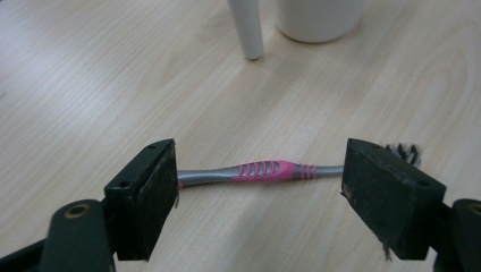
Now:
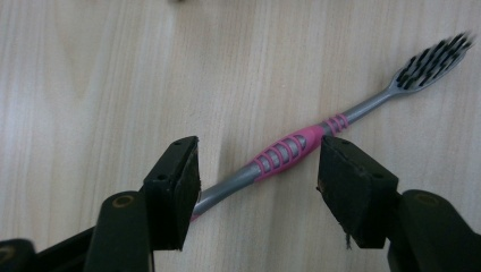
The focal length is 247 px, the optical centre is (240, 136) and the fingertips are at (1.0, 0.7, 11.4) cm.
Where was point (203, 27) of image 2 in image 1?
[256, 79]
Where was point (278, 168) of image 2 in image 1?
[252, 177]
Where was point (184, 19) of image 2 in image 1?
[247, 71]
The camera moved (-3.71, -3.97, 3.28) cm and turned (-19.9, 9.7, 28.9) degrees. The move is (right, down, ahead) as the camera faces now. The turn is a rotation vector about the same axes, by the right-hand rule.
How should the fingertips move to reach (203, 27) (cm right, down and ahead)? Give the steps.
Same point in image 1: (256, 79)
Lens distortion: small
With the camera's turn undone = (256, 79) rotated by (19.9, -9.7, -28.9) degrees = (156, -11)
Parallax in x = 156 - 203 = -47 px
Pixels from centre = 156 - 240 = -84 px
Depth = (focal length × move right - pixels from centre × move ahead) / parallax = (247 × (-3.71) - (-84) × 3.28) / (-47) = (-916.37 - (-275.52)) / (-47) = -640.85 / (-47) = 13.6 cm
Right of the camera = (x - centre x) × depth / focal length = (203 - 240) × 13.6 / 247 = -2.0 cm
Down from the camera = (y - centre y) × depth / focal length = (27 - 136) × 13.6 / 247 = -6.0 cm
From the fingertips = (right, down, depth) - fingertips = (-2.0, -6.0, 13.6) - (1.0, 0.7, 11.4) = (-3.0, -6.7, 2.2) cm
Between the fingers? no
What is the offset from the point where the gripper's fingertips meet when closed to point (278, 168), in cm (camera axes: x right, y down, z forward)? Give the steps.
Same point in image 1: (252, 177)
Lens distortion: small
With the camera's turn undone = (252, 177) rotated by (19.9, -9.7, -28.9) degrees = (208, 93)
Parallax in y = 93 - 168 = -75 px
Pixels from centre = 93 - 136 = -43 px
Depth = (focal length × move down - pixels from centre × move ahead) / parallax = (247 × (-3.97) - (-43) × 3.28) / (-75) = (-980.59 - (-141.04)) / (-75) = -839.55 / (-75) = 11.2 cm
Right of the camera = (x - centre x) × depth / focal length = (278 - 240) × 11.2 / 247 = 1.7 cm
Down from the camera = (y - centre y) × depth / focal length = (168 - 136) × 11.2 / 247 = 1.5 cm
From the fingertips = (right, down, depth) - fingertips = (1.7, 1.5, 11.2) - (1.0, 0.7, 11.4) = (0.7, 0.8, -0.2) cm
Between the fingers? yes
